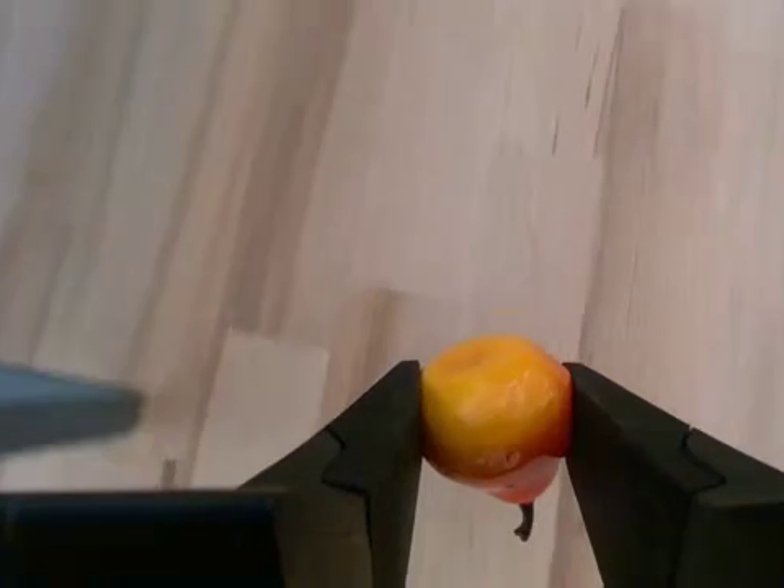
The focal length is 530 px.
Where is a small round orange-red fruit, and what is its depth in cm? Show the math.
Position in the image: (495, 407)
Edges: (431, 361), (558, 464)
Size in pixels = sqrt((558 - 431)^2 + (464 - 361)^2) = 164 px
True size ≈ 2.8 cm
Depth = focal length * true size / size in pixels = 530 * 2.8 / 164 = 9.0 cm
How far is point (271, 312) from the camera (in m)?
0.200
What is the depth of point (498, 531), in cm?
18.9
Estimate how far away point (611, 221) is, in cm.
20.5
